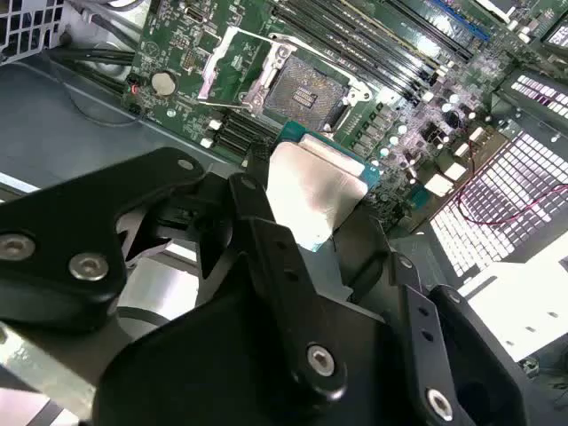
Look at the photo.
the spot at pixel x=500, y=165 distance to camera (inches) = 11.6
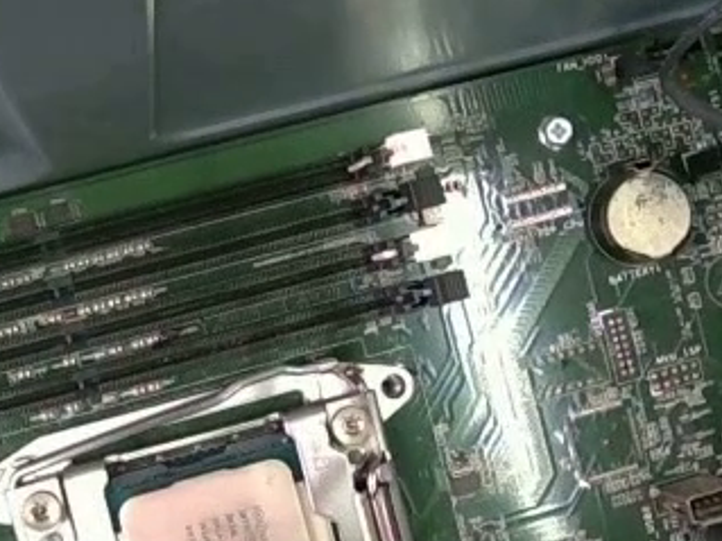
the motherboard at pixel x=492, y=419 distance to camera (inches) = 8.3
